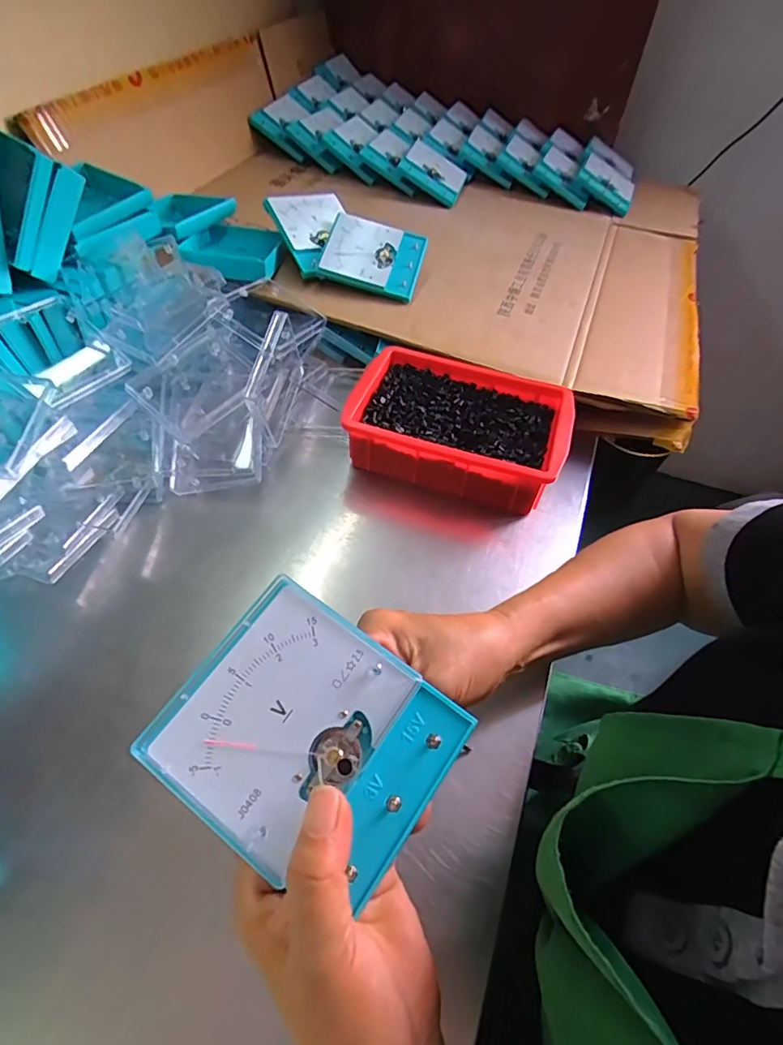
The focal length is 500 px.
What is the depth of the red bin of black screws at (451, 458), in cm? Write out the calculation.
Endpoints: (346, 400), (565, 463)
Actual size ≈ 22.8 cm
Size in the image = √((565 − 346)² + (463 − 400)²) = 228 px
Depth = focal length × actual size / size in the image = 500 × 22.8 / 228 = 50.0 cm
